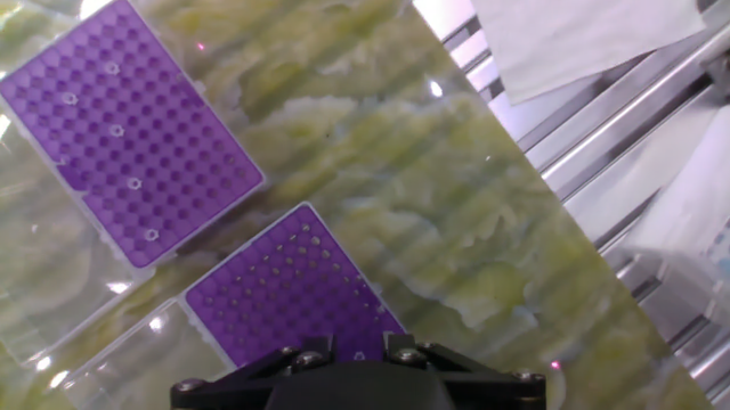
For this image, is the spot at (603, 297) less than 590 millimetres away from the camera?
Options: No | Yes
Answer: Yes
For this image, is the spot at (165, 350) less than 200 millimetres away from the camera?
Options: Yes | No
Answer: No
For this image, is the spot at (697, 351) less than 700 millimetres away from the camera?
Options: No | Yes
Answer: Yes
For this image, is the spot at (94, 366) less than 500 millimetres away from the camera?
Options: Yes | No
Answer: Yes
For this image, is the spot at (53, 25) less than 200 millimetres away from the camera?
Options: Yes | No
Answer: No
